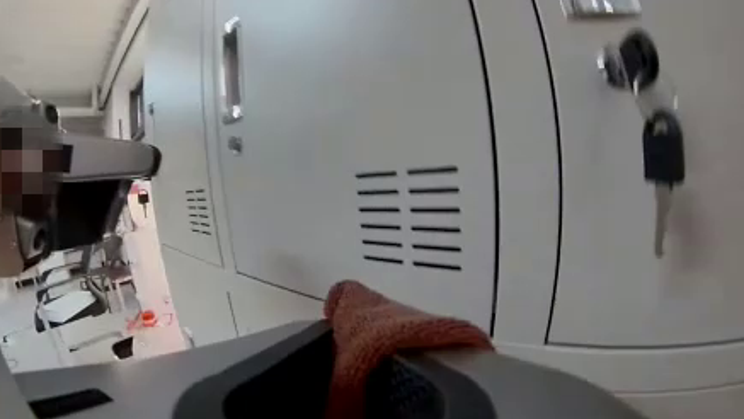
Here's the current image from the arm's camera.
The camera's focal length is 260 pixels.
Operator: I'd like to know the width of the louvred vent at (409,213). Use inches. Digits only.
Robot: 2.5
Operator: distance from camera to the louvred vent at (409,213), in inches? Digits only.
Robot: 6.0
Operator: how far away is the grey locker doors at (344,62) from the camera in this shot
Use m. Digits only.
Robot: 0.162
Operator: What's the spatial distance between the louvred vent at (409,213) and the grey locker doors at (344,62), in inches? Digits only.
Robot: 4.3
